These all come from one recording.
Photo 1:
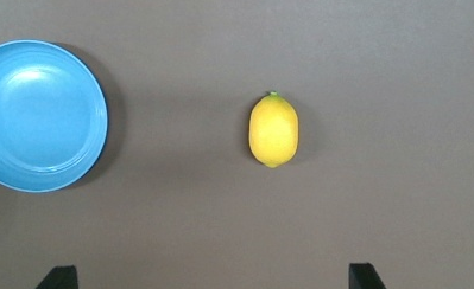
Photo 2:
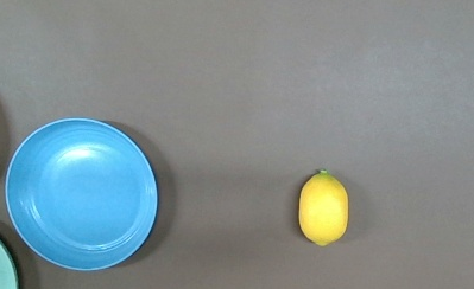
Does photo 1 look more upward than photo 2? No
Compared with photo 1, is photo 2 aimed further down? No
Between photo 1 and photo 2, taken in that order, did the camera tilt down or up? Up
